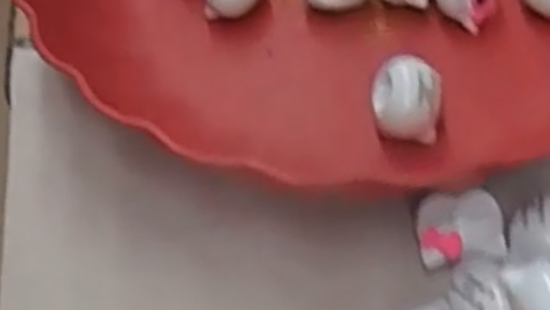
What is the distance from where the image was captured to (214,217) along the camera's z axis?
30.7 cm

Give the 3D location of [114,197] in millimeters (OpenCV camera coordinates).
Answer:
(-54, 14, 314)

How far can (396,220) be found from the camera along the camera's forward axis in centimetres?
29.2

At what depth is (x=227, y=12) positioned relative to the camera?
340 millimetres

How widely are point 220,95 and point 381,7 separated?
68mm

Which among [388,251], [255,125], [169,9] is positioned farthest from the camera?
[169,9]

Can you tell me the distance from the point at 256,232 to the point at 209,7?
9.2 centimetres

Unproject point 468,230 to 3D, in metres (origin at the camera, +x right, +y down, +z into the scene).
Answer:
(0.057, 0.022, 0.275)

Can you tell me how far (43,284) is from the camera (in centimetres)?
30.0

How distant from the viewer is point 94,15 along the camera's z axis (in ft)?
1.135

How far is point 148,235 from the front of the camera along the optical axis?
30.7 centimetres

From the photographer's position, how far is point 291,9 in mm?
346

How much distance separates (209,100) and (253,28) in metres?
0.036

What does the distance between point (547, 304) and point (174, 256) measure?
11.9 cm

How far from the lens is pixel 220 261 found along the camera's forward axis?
0.982ft

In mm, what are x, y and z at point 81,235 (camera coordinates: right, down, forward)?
(-64, 27, 308)

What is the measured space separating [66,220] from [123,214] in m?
0.019

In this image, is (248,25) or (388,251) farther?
(248,25)

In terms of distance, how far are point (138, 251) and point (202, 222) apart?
0.075ft

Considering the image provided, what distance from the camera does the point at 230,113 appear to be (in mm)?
323

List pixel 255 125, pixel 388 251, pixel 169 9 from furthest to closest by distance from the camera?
pixel 169 9, pixel 255 125, pixel 388 251

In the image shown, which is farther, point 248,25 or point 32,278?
point 248,25
